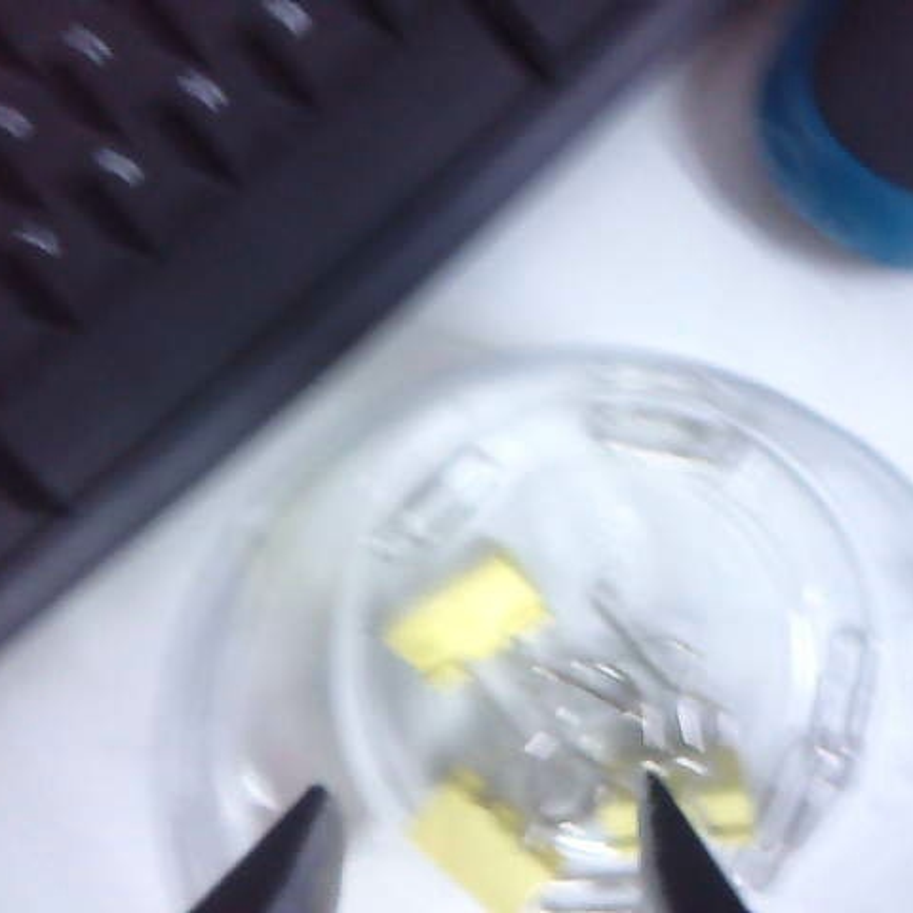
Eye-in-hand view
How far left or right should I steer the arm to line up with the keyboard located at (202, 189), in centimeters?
left by 5.4
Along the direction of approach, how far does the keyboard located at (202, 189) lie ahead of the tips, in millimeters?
85
